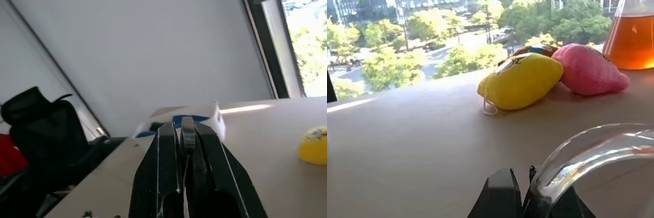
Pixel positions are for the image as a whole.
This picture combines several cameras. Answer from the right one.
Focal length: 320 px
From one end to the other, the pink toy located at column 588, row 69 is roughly 91 millimeters.
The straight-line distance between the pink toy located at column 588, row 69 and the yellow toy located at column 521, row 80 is 90 millimeters.
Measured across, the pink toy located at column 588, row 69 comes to 58 millimeters.
